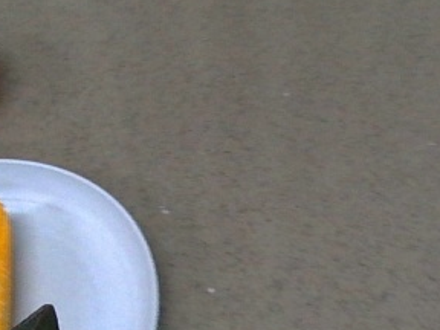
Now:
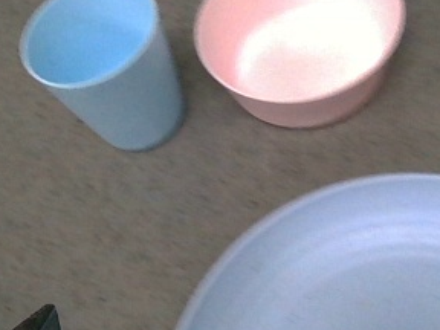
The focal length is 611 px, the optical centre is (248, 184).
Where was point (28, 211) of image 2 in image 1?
out of view
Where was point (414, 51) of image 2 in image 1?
[20, 91]
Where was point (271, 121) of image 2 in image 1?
out of view
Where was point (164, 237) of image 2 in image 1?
out of view
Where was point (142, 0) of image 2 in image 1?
out of view
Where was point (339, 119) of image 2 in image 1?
out of view
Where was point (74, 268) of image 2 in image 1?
out of view
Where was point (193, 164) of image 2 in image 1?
out of view
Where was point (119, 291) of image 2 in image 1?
out of view
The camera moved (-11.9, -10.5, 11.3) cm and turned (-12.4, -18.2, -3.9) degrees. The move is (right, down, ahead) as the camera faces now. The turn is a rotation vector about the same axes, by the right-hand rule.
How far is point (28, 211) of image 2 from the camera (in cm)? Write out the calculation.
Match in image 1: out of view, so can't triangulate
Estimated depth: about 37.6 cm
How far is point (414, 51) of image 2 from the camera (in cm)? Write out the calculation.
Match in image 1: (20, 91)
Lens distortion: small
With the camera's turn undone = (20, 91) rotated by (12.4, 18.2, 3.9) degrees = (229, -50)
Parallax in x = 229 - 414 = -185 px
Pixels from centre = 229 - 248 = -19 px
Depth = (focal length * move right - pixels from centre * move ahead) / parallax = (611 * (-11.9) - (-19) * 11.3) / (-185) = (-7270.9 - (-214.7)) / (-185) = -7056.2 / (-185) = 38.1 cm
